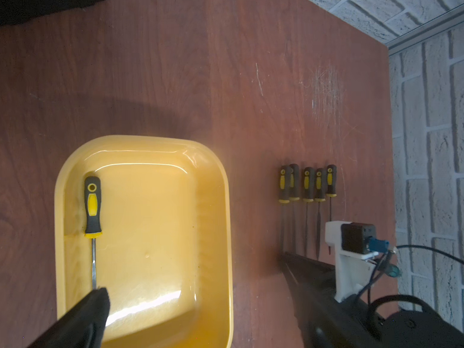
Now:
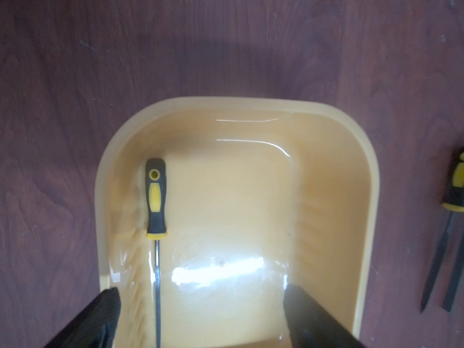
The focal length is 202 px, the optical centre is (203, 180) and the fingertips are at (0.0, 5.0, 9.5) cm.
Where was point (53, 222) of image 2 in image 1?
out of view
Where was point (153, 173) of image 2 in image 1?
[91, 186]
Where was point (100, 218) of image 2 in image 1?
[57, 221]
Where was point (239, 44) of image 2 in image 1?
[150, 105]
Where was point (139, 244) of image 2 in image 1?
[78, 244]
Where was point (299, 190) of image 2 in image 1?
[196, 195]
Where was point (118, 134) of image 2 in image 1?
[69, 158]
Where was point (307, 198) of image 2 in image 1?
[201, 199]
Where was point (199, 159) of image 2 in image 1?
[125, 176]
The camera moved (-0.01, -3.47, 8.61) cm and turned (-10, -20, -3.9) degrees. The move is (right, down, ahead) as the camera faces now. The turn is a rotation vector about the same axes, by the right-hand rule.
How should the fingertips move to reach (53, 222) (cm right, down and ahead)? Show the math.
Same point in image 1: out of view, so can't triangulate
Depth by eye ≈ 17.0 cm
Right of the camera ≈ -12.7 cm
Down from the camera ≈ 3.3 cm
From the fingertips = (right, down, depth) - fingertips = (-12.7, 3.3, 17.0) - (0.0, 5.0, 9.5) = (-12.7, -1.7, 7.5) cm
Would the fingertips close on that exact spot? no
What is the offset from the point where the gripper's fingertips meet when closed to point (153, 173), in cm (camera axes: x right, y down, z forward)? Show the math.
Same point in image 1: (91, 186)
Lens distortion: small
With the camera's turn undone = (91, 186) rotated by (10, 20, 3.9) degrees = (171, 147)
Disparity in y = 147 - 173 = -26 px
Pixels from centre = 147 - 180 = -33 px
Depth = (focal length · move down - pixels from centre · move ahead) / disparity = (202 · (-3.47) - (-33) · 8.61) / (-26) = (-700.94 - (-284.13)) / (-26) = -416.81 / (-26) = 16.0 cm
Right of the camera = (x - centre x) · depth / focal length = (153 - 203) · 16.0 / 202 = -4.0 cm
Down from the camera = (y - centre y) · depth / focal length = (173 - 180) · 16.0 / 202 = -0.6 cm
From the fingertips = (right, down, depth) - fingertips = (-4.0, -0.6, 16.0) - (0.0, 5.0, 9.5) = (-4.0, -5.6, 6.5) cm
Would the fingertips close on that exact spot? no
